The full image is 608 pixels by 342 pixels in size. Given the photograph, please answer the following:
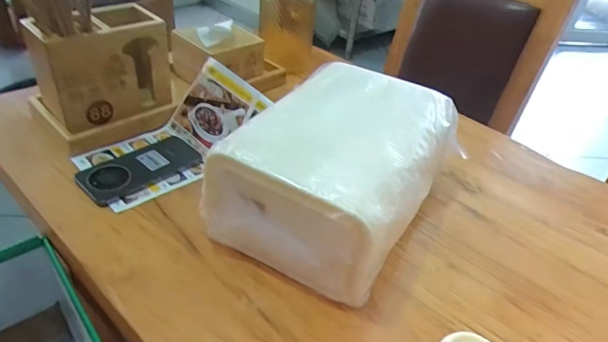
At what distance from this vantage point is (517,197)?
0.677m

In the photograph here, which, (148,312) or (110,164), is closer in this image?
(148,312)

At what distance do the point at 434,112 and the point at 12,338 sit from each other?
0.632m

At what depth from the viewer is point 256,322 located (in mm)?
449

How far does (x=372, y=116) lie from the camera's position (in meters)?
0.534

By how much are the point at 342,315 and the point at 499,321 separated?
177mm

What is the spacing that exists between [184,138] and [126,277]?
0.267 meters

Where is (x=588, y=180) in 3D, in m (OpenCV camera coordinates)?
(0.482, 0.017, 0.741)

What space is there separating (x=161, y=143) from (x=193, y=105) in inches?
2.98

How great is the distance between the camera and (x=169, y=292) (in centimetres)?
44.7

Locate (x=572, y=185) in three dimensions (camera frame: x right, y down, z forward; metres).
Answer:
(0.444, 0.024, 0.725)

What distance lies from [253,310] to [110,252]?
17.3cm

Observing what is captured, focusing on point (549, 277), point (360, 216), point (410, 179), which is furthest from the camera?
point (549, 277)

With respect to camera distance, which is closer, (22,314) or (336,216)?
(336,216)

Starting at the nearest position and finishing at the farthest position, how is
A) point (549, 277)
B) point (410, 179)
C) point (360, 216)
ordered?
point (360, 216)
point (410, 179)
point (549, 277)

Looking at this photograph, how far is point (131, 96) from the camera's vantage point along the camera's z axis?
65.4cm

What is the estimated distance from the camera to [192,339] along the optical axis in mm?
414

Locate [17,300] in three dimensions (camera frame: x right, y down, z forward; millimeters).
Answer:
(-375, 169, 573)

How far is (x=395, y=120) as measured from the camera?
53.4 cm

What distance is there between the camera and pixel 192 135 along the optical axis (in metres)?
0.673

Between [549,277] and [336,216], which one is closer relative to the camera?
[336,216]

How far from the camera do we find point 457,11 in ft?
3.999

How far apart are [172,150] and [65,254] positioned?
203 millimetres
